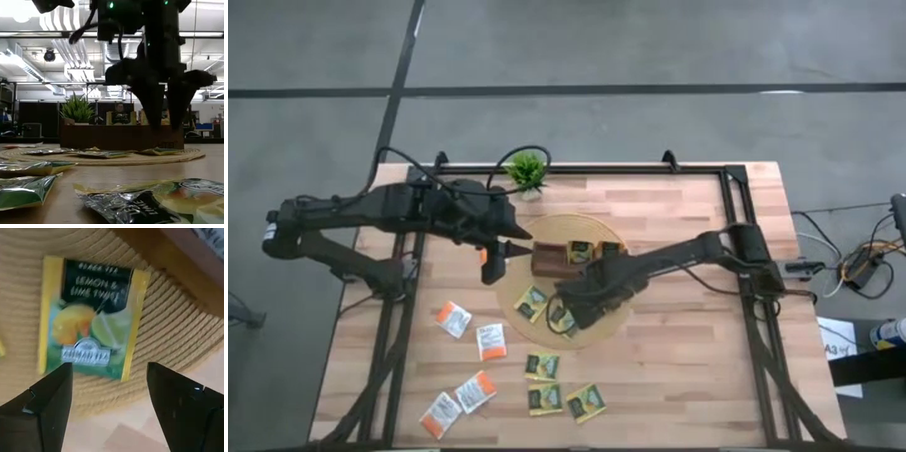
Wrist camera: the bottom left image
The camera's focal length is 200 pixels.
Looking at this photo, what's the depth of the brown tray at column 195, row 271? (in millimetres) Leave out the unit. 103
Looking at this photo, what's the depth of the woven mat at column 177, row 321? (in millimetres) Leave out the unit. 146
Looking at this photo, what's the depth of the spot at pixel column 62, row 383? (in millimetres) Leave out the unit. 79
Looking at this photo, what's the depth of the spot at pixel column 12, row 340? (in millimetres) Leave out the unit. 130
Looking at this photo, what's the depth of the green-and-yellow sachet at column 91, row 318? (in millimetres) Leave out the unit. 132
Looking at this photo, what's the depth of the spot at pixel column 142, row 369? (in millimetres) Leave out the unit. 153
